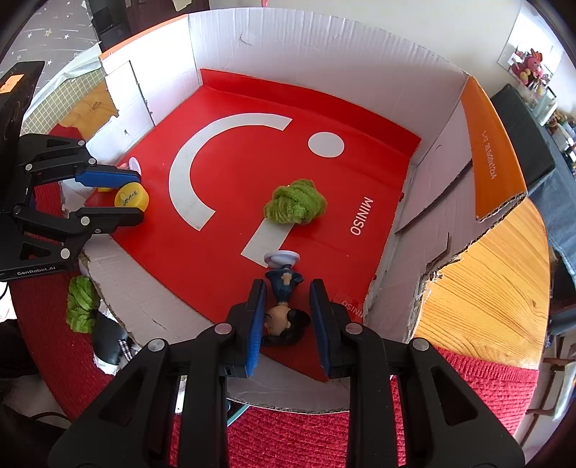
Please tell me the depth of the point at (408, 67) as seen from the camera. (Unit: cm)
10.1 centimetres.
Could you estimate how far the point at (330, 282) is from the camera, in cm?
12.9 centimetres.
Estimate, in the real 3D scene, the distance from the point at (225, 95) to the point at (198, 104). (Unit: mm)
31 millimetres.
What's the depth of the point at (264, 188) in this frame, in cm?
15.3 centimetres.
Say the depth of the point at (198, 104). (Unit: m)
0.195 metres.
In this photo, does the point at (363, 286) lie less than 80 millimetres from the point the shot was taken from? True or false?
False.
